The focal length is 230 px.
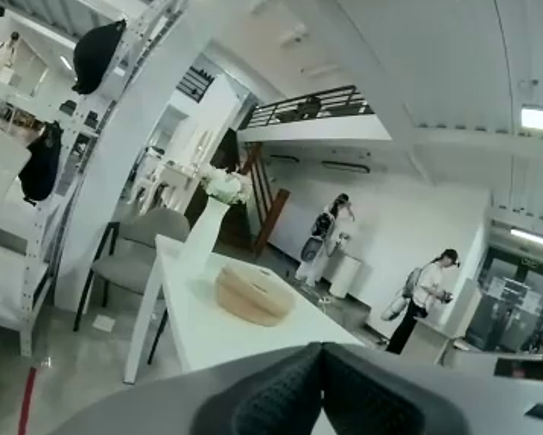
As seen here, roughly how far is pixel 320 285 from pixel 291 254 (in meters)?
1.246

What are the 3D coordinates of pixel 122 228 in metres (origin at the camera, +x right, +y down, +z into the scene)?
(-0.892, 0.058, 1.301)

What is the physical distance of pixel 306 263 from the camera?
3.579 meters

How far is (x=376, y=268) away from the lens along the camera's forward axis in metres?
3.430

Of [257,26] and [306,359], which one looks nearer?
[306,359]

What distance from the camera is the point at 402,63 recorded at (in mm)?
1724

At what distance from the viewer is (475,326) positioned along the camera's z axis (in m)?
3.358

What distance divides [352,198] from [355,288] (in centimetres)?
173.0

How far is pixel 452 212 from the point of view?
279.6 centimetres

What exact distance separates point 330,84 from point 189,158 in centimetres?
447.6

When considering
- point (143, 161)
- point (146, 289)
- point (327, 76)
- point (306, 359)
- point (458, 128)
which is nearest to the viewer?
point (306, 359)

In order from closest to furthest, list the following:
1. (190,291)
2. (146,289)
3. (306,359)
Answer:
(306,359) → (190,291) → (146,289)

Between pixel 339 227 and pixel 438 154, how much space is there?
6.213 feet

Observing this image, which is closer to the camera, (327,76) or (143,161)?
(143,161)

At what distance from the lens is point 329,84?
5.866 metres

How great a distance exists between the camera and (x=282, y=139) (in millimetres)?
4864

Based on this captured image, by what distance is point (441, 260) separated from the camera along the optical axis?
2287 mm

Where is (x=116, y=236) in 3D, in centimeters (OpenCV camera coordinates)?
(-92.0, 10.1, 127.6)

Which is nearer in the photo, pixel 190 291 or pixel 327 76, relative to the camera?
pixel 190 291

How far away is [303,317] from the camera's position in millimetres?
735

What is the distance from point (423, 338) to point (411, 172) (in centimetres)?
281.0

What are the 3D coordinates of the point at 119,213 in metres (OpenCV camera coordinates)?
(-2.016, -0.068, 2.878)

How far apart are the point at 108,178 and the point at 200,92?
6.168 metres
